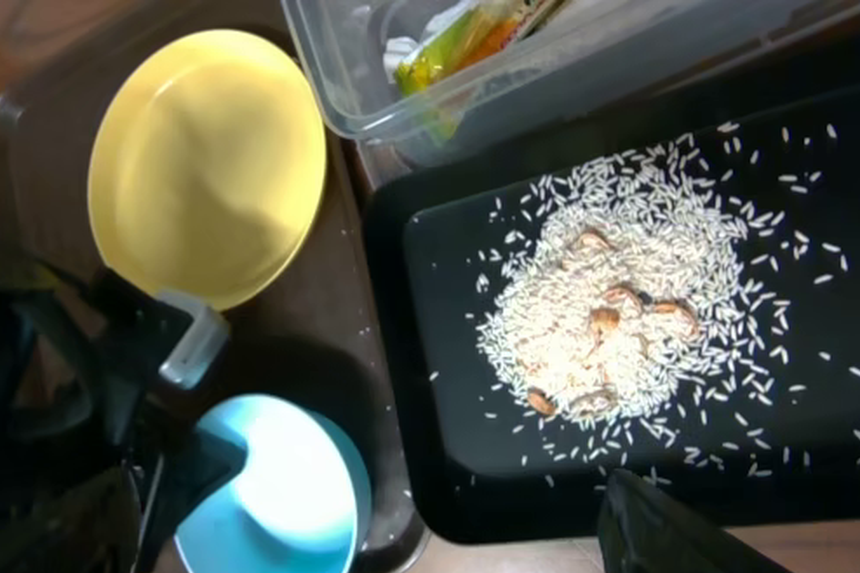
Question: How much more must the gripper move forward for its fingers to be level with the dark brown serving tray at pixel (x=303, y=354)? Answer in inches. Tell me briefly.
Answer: Approx. 9.2 in.

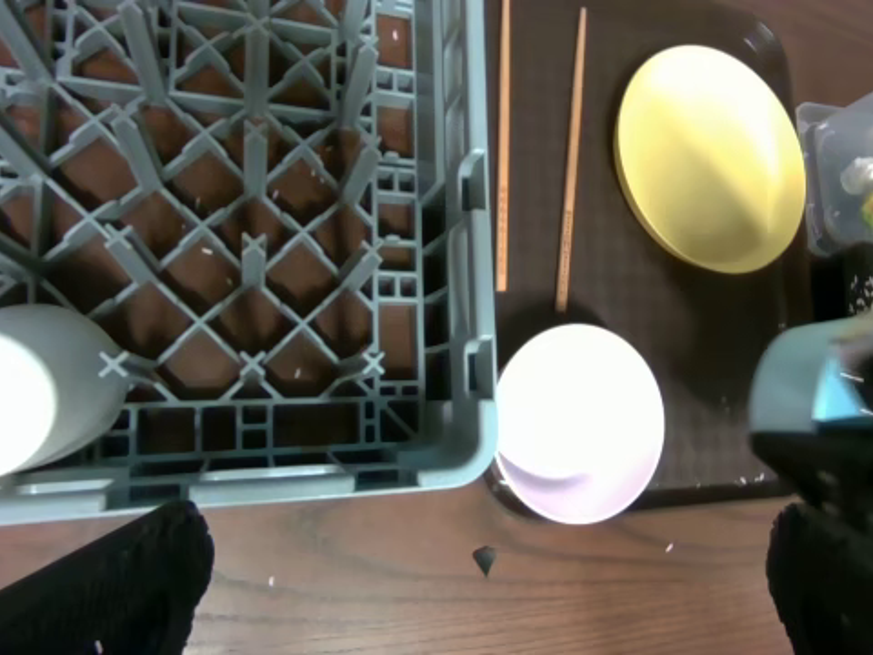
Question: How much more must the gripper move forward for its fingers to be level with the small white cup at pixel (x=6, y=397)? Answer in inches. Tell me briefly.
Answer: Approx. 4.3 in.

